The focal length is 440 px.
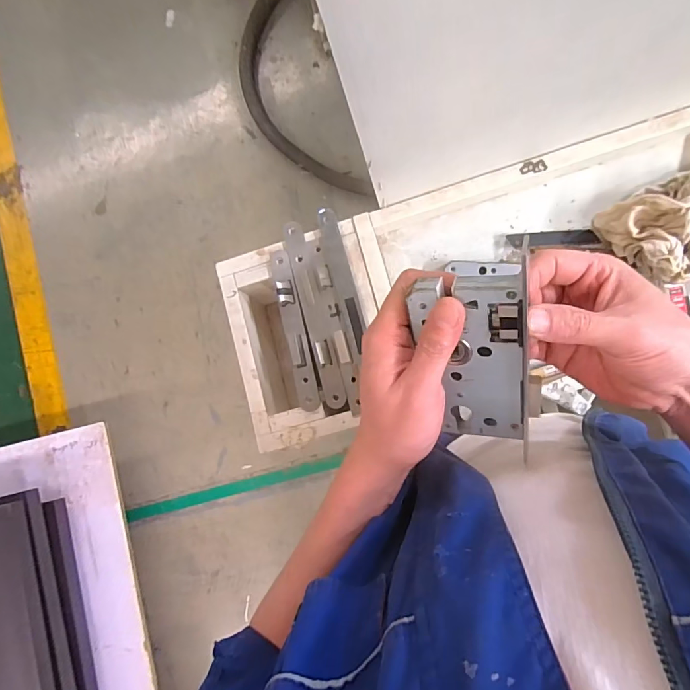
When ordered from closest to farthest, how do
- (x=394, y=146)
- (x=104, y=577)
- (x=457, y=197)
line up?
(x=394, y=146)
(x=457, y=197)
(x=104, y=577)

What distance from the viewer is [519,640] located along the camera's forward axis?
177 mm

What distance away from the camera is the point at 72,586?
1.481 meters

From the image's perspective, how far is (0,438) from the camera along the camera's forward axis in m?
2.003

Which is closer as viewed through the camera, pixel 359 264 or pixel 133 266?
pixel 359 264

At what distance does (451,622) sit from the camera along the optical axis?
19.0 centimetres

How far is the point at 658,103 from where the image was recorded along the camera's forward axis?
409 millimetres

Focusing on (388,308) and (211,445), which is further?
(211,445)

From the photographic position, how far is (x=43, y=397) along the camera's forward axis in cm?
199.6

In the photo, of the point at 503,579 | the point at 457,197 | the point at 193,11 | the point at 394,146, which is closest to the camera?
the point at 503,579

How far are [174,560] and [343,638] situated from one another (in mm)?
1782

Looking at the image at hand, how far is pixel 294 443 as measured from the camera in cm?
46.2

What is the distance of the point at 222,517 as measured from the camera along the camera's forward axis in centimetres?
177.8

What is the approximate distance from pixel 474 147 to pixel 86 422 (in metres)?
1.921

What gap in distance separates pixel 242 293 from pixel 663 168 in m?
0.475

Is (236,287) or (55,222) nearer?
(236,287)

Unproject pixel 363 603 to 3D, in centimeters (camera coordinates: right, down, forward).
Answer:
(1.2, 15.6, 25.4)

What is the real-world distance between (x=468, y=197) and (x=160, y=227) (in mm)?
1722

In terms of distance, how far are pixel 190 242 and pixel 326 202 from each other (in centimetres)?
59.2

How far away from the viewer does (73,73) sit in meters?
1.993

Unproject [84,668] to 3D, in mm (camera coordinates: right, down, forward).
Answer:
(-809, 1022, 1388)

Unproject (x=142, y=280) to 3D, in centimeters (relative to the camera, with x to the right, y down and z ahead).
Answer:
(-82.2, -25.7, 190.8)

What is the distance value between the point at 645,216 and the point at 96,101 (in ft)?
7.300
